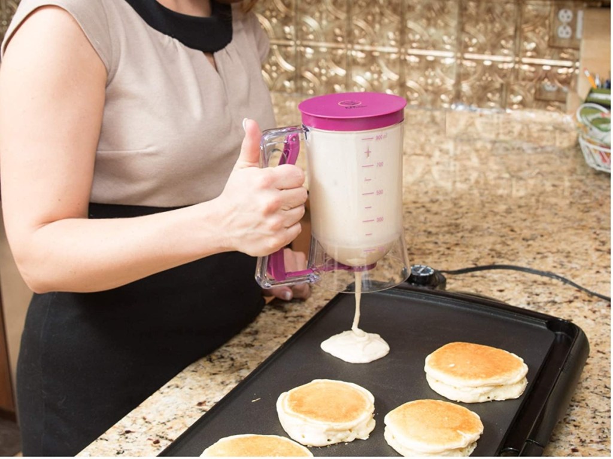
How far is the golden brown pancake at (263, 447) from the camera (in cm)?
77.8
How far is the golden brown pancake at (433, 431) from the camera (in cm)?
79.2
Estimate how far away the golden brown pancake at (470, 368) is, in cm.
88.0
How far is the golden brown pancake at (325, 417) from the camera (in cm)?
81.6
